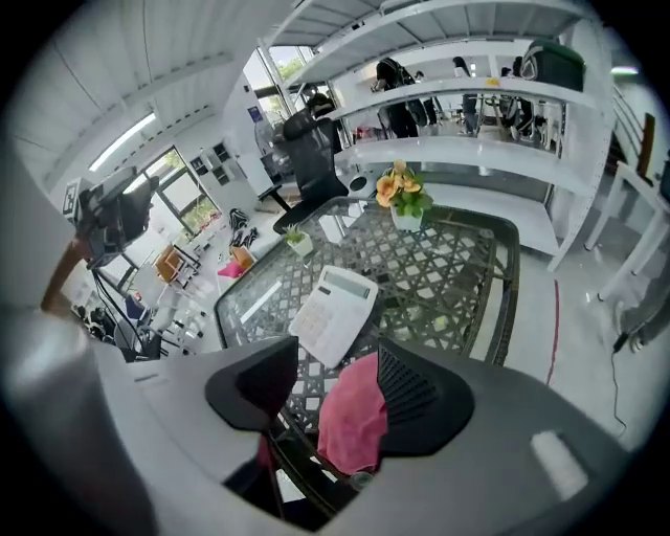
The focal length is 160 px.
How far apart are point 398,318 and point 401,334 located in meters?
0.03

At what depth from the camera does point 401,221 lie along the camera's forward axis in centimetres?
33.6

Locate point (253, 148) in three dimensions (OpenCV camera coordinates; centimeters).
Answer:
(-201.0, -276.6, 307.6)

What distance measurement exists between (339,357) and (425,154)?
112.6 cm

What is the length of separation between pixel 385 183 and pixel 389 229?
5.58 inches

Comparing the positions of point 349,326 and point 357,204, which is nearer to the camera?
point 349,326

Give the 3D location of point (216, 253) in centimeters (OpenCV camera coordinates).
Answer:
(-251.2, -16.1, 281.5)

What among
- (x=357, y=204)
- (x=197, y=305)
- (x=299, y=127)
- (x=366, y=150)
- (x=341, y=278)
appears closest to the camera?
(x=341, y=278)

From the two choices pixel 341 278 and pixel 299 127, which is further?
pixel 299 127

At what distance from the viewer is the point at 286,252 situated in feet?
1.62

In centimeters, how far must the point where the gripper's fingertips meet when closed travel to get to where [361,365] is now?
10.9

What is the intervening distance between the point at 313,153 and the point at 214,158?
3.13m

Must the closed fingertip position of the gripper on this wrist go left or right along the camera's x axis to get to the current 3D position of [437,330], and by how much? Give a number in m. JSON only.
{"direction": "right", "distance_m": 0.157}

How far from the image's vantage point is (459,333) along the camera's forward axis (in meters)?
0.18

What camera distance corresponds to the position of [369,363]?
17.2 cm

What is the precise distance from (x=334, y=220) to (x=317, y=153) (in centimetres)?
84.6

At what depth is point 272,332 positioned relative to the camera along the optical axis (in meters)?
0.30

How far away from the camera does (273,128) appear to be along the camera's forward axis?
3266 millimetres

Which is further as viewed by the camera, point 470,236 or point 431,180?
point 431,180

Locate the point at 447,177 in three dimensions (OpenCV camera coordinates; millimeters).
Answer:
(1032, -782, 1177)

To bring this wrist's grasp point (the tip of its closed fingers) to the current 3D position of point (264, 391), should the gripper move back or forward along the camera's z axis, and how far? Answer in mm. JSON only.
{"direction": "back", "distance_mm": 46}

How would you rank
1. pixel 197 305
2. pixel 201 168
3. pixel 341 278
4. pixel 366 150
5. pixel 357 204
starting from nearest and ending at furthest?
pixel 341 278
pixel 357 204
pixel 366 150
pixel 197 305
pixel 201 168

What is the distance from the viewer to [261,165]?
10.829 ft

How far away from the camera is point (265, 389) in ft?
0.20

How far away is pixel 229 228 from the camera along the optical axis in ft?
10.41

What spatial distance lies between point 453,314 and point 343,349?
17.6cm

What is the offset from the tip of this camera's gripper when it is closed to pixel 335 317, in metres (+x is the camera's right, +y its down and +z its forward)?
(0.006, 0.037, 0.137)
